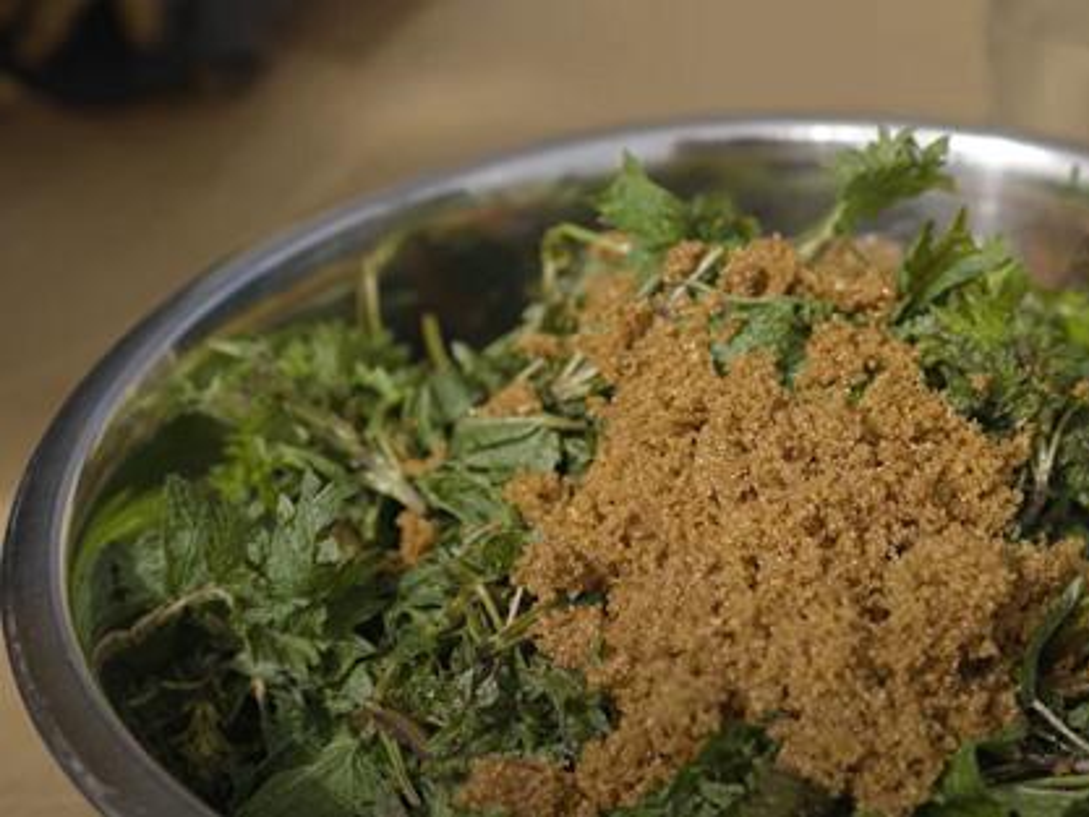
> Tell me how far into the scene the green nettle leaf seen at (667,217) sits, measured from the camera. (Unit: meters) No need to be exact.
around 0.70 m
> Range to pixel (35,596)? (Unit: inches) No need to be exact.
around 25 in
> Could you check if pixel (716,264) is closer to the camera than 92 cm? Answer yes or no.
yes
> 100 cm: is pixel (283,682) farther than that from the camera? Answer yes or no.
no
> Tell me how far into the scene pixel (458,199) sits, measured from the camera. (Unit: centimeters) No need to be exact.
around 76 cm
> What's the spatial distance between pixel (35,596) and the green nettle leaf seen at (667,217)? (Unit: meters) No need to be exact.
around 0.16 m
